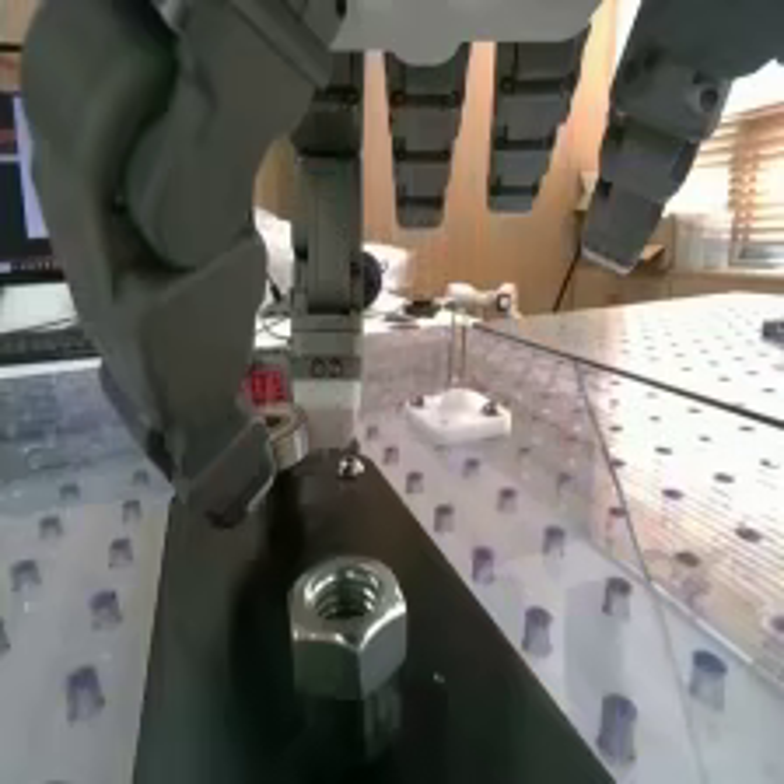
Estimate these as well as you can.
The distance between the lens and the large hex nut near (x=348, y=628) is 7 cm.
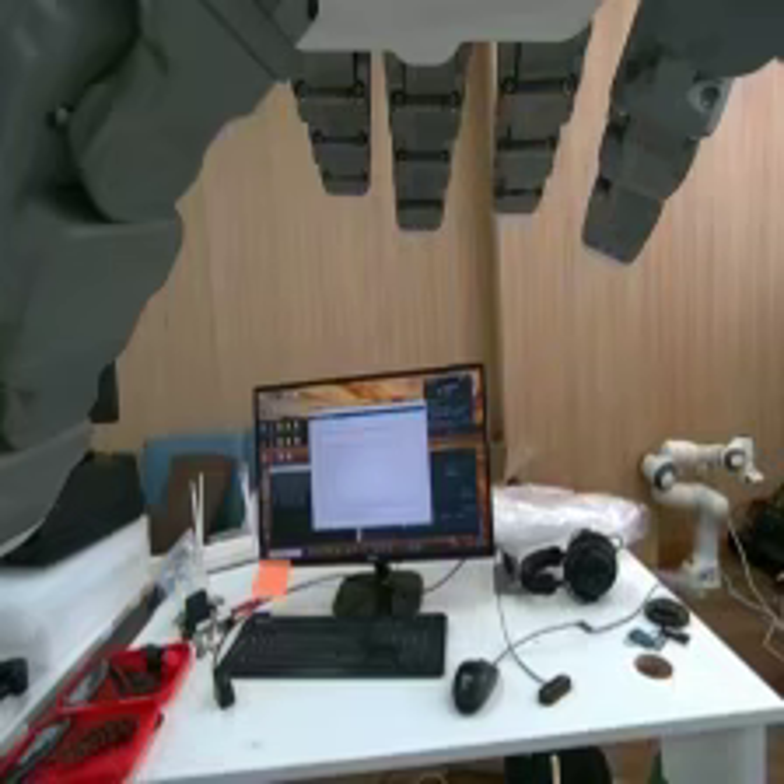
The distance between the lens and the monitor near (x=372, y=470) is 108 cm.
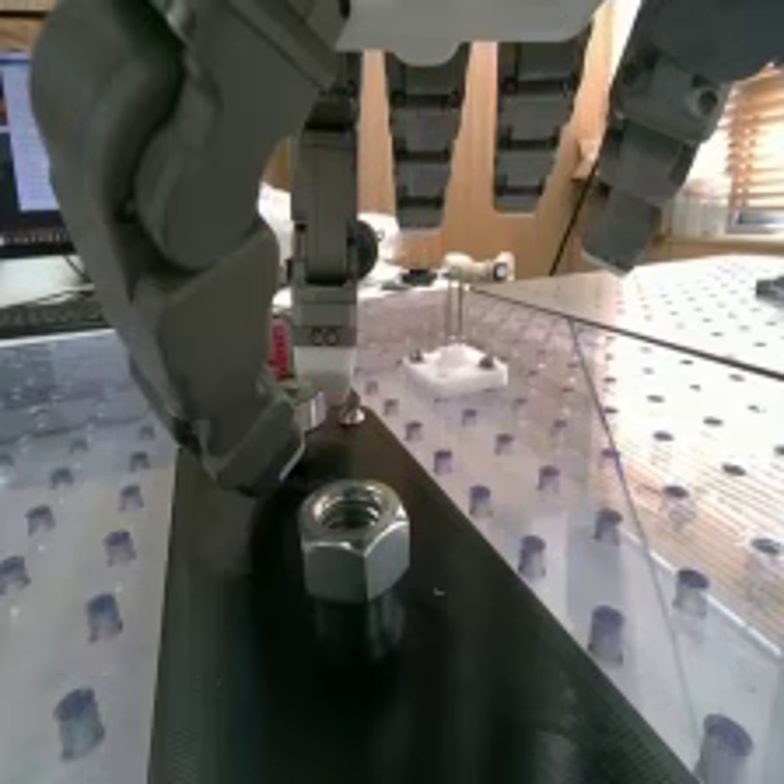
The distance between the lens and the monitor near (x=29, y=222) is 87 cm.
